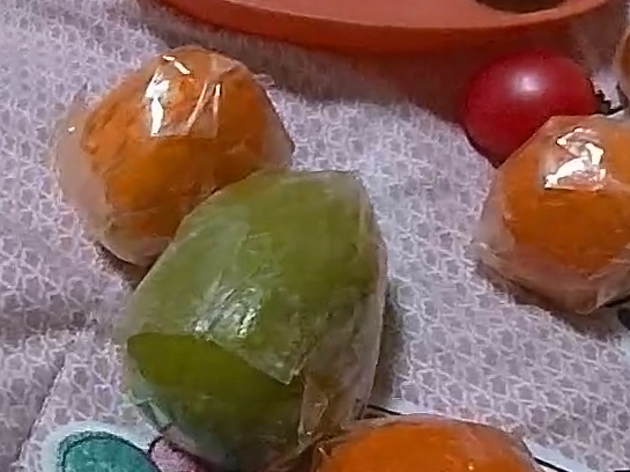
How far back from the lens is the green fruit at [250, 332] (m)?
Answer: 0.098
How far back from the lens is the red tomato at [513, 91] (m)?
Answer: 0.159
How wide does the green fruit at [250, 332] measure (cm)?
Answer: 4.1
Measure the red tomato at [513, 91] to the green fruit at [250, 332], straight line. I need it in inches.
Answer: 3.7
